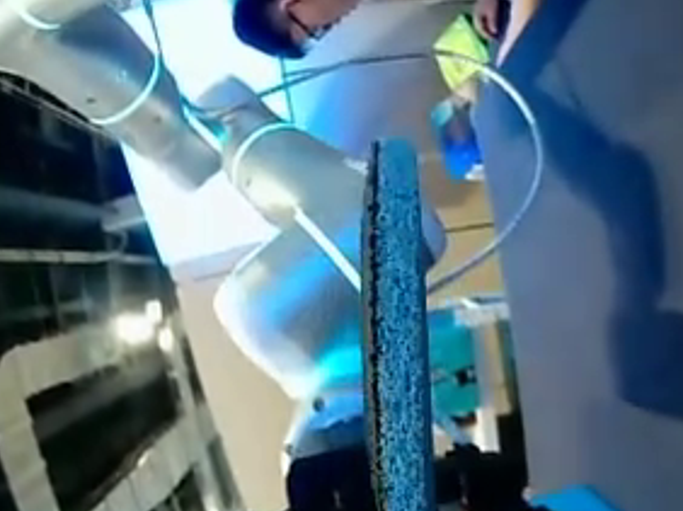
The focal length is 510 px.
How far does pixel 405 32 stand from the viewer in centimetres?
202.6

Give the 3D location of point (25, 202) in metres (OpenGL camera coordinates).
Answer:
(-3.335, 0.751, -4.682)

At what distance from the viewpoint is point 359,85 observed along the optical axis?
209.3cm

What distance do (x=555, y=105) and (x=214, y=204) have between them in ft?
5.183

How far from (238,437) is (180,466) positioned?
4.523m

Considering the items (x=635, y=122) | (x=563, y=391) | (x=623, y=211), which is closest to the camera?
(x=635, y=122)

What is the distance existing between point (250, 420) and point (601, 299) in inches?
86.21

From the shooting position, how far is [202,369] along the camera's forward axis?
7.822 feet

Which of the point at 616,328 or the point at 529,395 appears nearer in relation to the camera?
the point at 616,328

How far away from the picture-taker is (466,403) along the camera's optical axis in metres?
1.632

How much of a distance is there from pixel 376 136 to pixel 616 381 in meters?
1.760

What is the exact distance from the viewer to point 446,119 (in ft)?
4.649

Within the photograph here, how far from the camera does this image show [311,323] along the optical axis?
1.183 ft

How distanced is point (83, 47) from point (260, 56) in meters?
1.417

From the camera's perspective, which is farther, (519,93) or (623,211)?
(519,93)

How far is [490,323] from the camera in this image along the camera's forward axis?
170.1cm

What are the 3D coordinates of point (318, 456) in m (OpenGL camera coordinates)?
(-0.012, -0.087, -0.213)

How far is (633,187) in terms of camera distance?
16.66 inches

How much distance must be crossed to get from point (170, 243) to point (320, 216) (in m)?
1.786

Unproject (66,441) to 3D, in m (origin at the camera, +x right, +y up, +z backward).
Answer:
(-2.874, -1.683, -4.441)

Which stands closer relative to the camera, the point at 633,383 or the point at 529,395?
the point at 633,383

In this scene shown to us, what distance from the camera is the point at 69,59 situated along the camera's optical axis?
0.386 meters

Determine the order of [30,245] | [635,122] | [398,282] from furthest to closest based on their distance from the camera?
1. [30,245]
2. [635,122]
3. [398,282]
